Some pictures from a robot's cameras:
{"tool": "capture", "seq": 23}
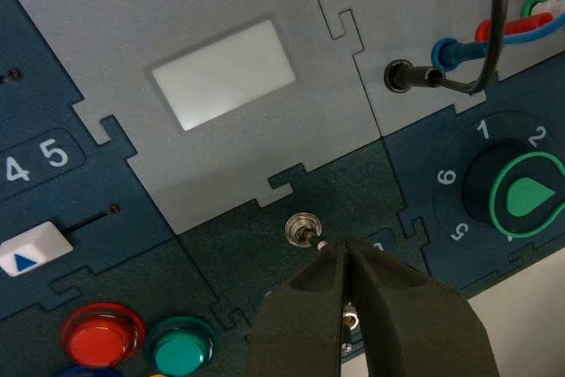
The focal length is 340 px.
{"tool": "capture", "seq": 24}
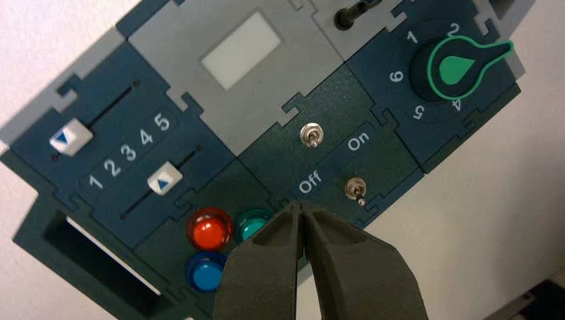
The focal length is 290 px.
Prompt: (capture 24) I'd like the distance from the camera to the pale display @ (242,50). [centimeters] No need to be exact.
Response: 19

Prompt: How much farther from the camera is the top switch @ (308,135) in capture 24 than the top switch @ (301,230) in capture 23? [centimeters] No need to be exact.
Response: 5

